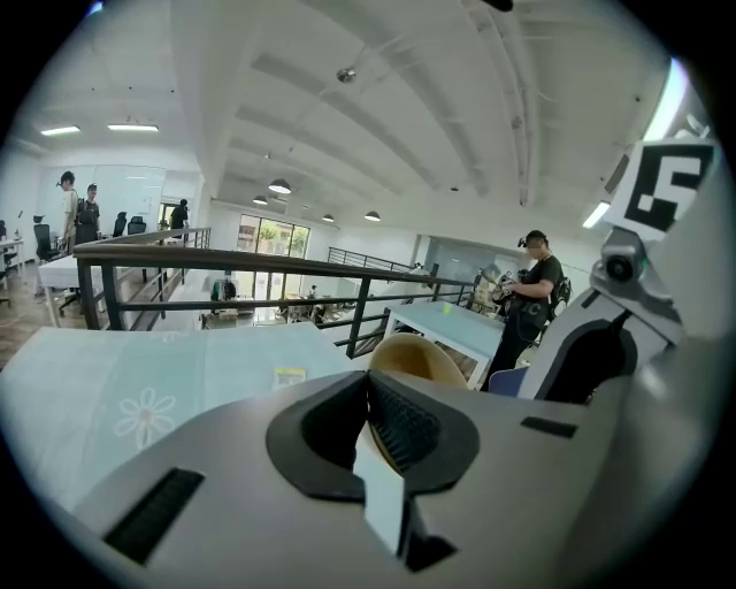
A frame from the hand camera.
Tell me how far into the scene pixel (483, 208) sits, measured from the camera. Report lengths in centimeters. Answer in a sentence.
The range from the camera to pixel (483, 208) is 413.7 cm.
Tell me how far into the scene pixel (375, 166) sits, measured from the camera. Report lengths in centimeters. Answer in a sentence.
The range from the camera to pixel (375, 166) is 441.2 cm.
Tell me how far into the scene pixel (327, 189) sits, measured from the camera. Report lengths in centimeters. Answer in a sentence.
The range from the camera to pixel (327, 189) is 606.6 cm.
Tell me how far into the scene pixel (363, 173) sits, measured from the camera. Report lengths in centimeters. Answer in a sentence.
The range from the camera to pixel (363, 173) is 463.0 cm.
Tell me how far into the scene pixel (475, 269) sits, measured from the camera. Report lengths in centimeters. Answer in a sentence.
The range from the camera to pixel (475, 269) is 489.8 cm.
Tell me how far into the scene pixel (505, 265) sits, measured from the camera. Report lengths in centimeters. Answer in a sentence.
The range from the camera to pixel (505, 265) is 435.6 cm.
